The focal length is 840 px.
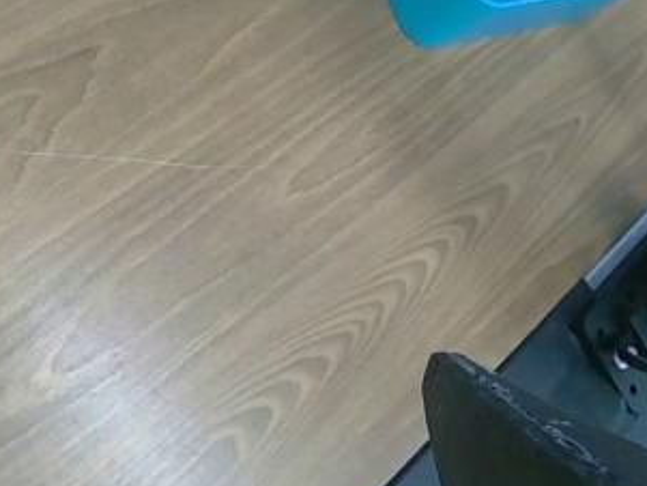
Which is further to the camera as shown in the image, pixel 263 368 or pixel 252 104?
pixel 252 104

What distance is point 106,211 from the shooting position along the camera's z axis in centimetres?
35.7

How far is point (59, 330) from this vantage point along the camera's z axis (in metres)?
0.332

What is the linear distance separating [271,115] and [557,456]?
337 mm

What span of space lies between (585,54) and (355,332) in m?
0.280

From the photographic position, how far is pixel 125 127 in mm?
372

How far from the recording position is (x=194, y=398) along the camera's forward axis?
361 millimetres

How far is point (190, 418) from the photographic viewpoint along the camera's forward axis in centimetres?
35.8

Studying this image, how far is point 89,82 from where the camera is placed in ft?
1.203

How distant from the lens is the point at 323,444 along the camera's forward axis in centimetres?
39.6

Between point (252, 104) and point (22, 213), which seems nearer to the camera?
point (22, 213)

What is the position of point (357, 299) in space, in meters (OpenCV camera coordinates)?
(0.016, 0.029, 0.427)

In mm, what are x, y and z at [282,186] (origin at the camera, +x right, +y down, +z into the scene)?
(-21, -28, 416)

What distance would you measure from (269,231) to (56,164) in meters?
0.108

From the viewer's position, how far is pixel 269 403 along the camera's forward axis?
0.383 metres

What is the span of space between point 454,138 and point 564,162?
91mm

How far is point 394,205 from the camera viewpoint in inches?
17.96

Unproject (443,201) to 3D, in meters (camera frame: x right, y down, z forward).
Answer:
(0.064, -0.023, 0.479)

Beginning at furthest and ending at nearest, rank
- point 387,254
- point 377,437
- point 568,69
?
point 568,69 > point 387,254 > point 377,437

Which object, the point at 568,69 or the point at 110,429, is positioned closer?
the point at 110,429

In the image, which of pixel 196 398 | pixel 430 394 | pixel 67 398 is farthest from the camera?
pixel 196 398

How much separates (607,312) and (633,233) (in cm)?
7.6

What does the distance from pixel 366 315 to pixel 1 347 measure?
0.608ft
